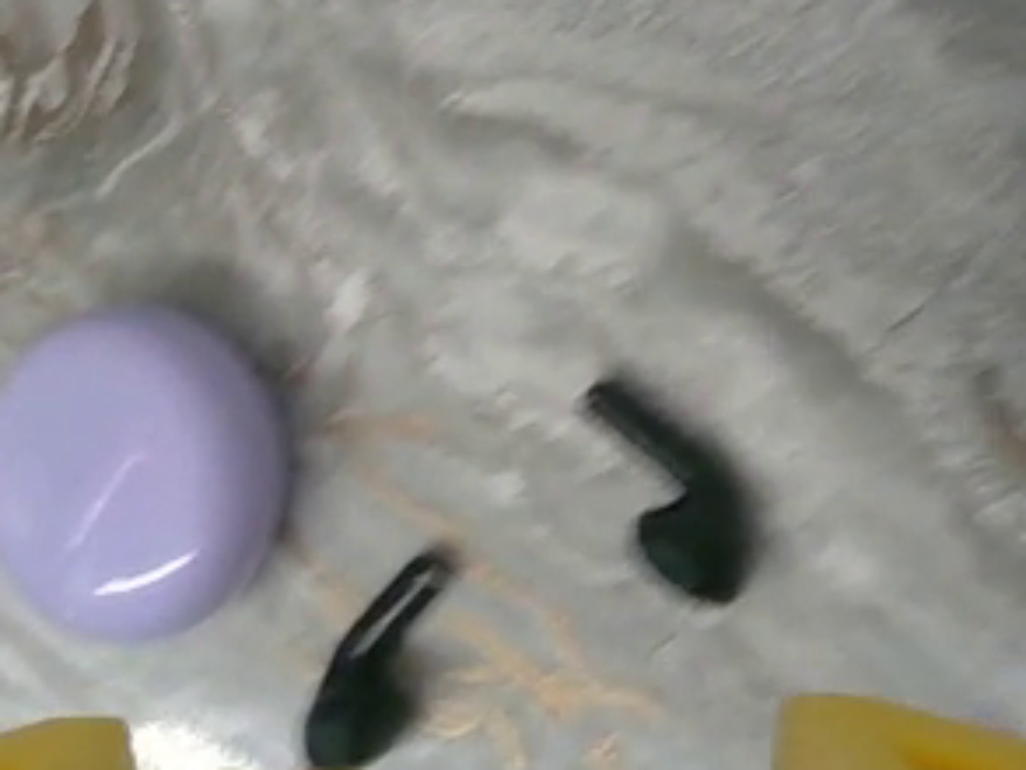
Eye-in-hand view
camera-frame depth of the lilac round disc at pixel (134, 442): 19.3 cm
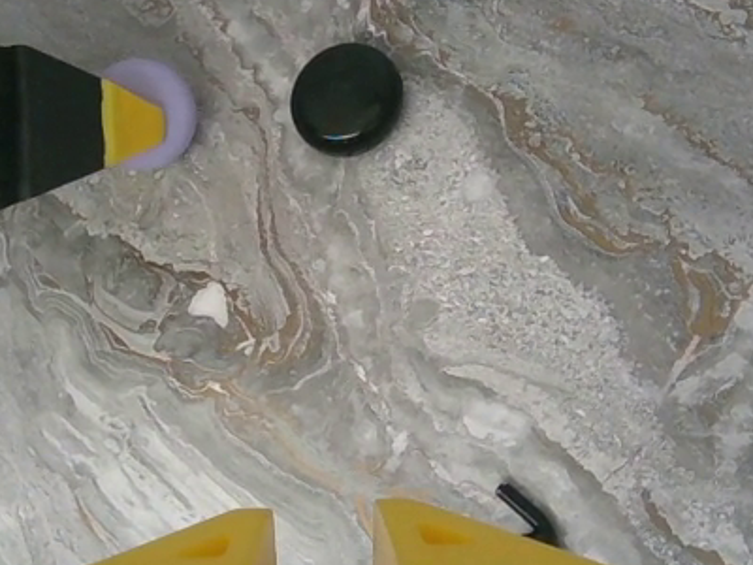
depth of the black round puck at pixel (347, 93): 30.5 cm
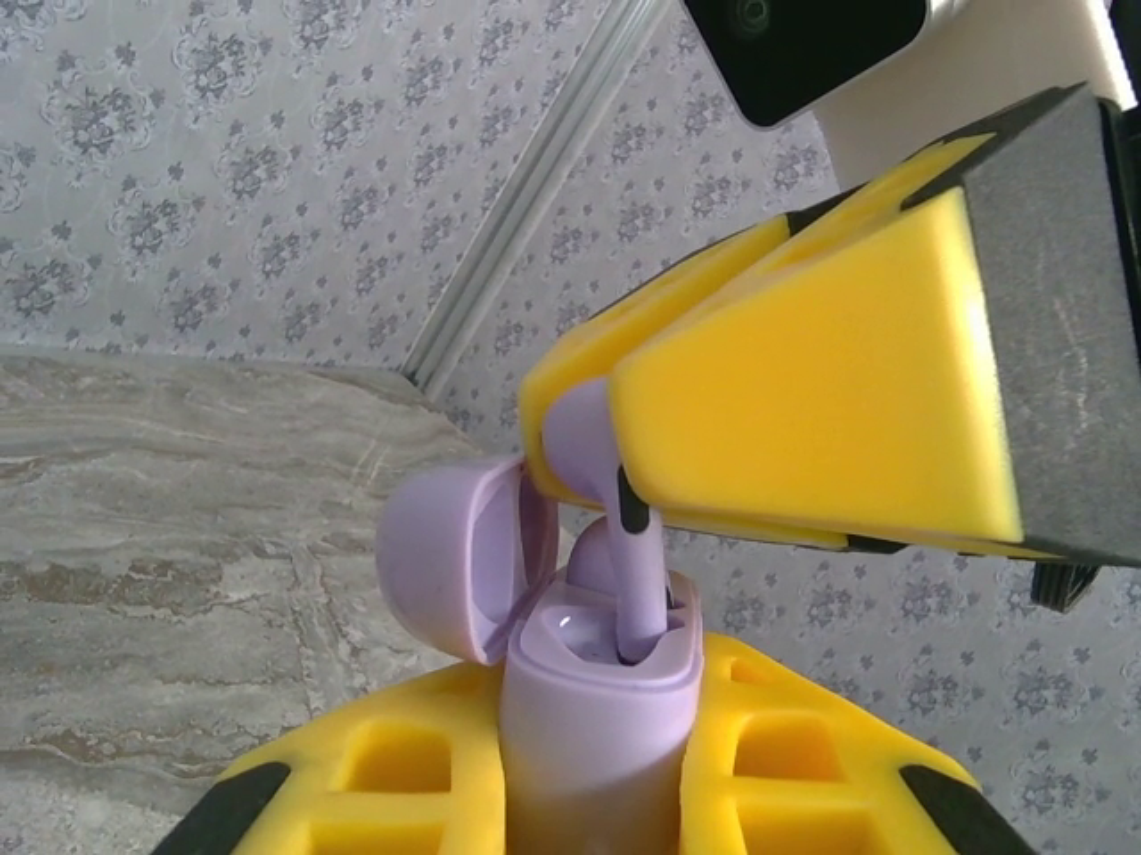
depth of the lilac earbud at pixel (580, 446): 8.1 cm
